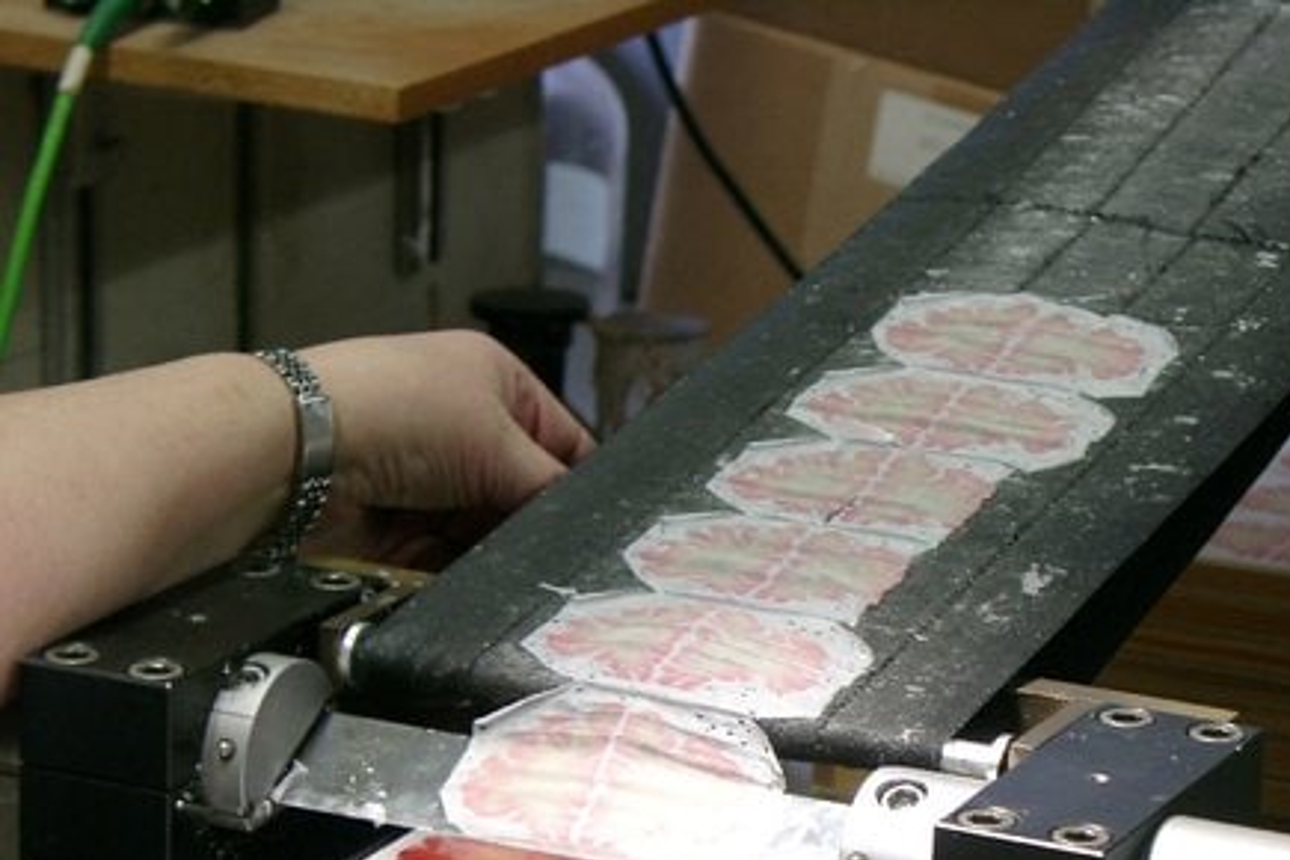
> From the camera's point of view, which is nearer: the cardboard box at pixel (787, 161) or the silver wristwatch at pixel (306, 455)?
the silver wristwatch
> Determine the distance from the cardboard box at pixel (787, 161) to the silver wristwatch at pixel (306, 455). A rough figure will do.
Roughly 100 centimetres in a straight line.
